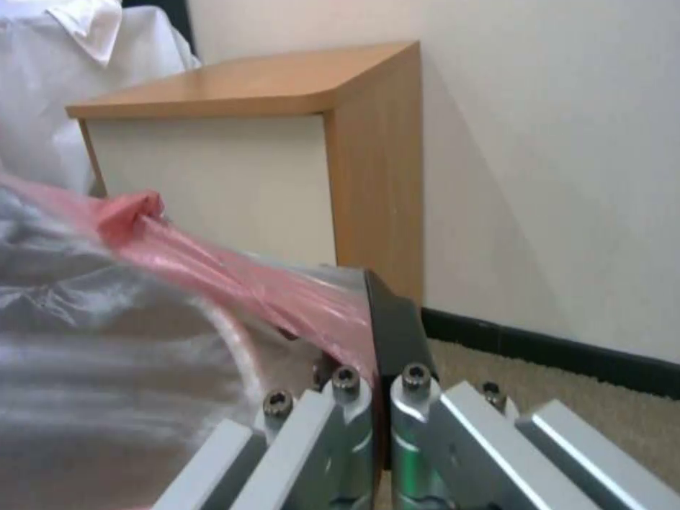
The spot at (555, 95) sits 50.3 cm from the camera.
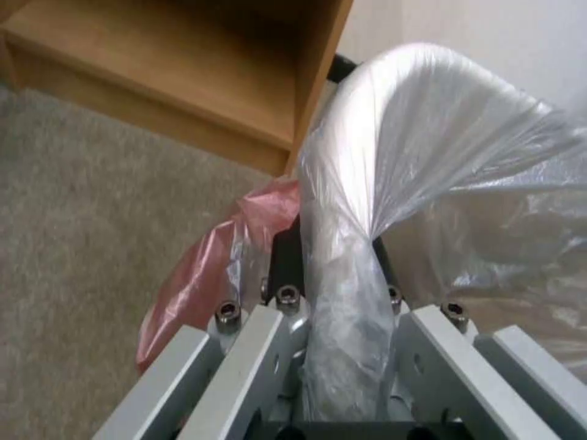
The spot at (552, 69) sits 69.2 cm from the camera.
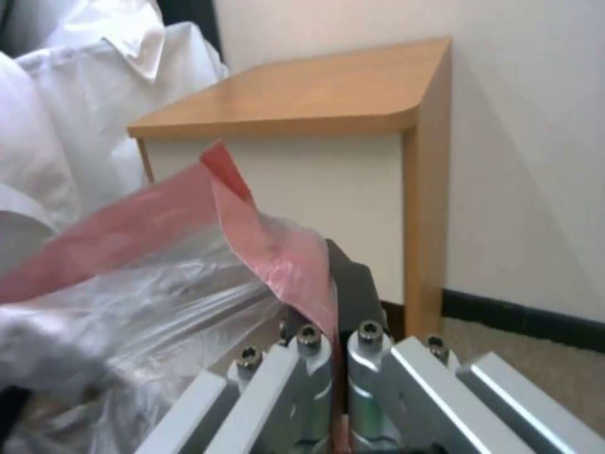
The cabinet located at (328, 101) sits 30.8 cm from the camera.
